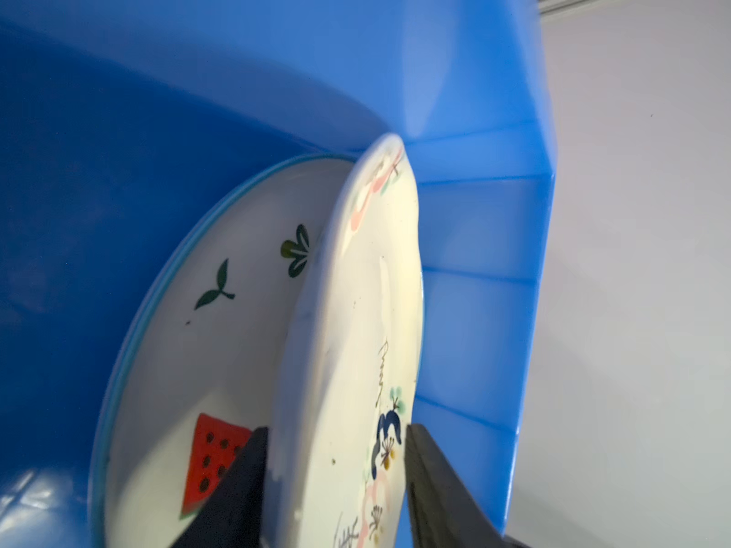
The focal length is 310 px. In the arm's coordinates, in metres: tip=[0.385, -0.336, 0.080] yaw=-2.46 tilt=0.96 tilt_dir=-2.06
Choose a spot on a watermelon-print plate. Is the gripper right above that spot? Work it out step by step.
Watermelon-print plate: at (202, 347)
Where the gripper would land: (326, 445)
Offset right in the picture ≈ -0.017 m
Offset up in the picture ≈ 0.025 m
Picture right, in the arm's axes = (cos(yaw), sin(yaw)) = (cos(-2.46), sin(-2.46)) = (-0.777, -0.630)
Picture up, in the arm's axes = (-sin(yaw), cos(yaw)) = (0.630, -0.777)
Move = offset right * picture right + offset up * picture up = -0.017 * (-0.777, -0.630) + 0.025 * (0.630, -0.777) = (0.029, -0.009) m
New position = tip + move = (0.385, -0.336) + (0.029, -0.009) = (0.414, -0.345) m
Distance to move = sqrt(0.029^2 + (-0.009)^2) = 0.030 m
Lined up (within 0.02 m)? 0.030 >= 0.02, so no
